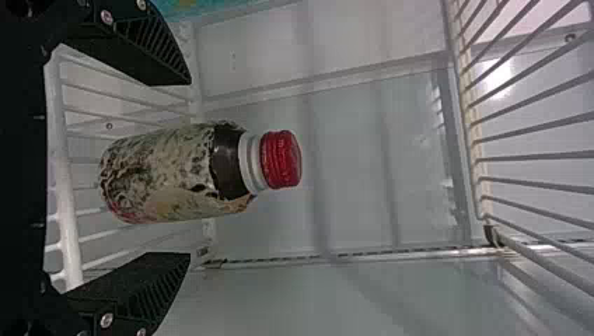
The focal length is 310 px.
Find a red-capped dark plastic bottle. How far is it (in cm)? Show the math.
Position in the image: (187, 172)
Edge pixels: (194, 125), (206, 217)
Span in the image = sqrt((206 - 194)**2 + (217 - 125)**2) = 93 px
True span ~ 5.9 cm
Depth = focal length * true span / span in the image = 310 * 5.9 / 93 = 19.7 cm
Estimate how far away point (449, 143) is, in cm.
31.1
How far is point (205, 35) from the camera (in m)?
0.356
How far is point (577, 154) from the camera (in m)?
0.145
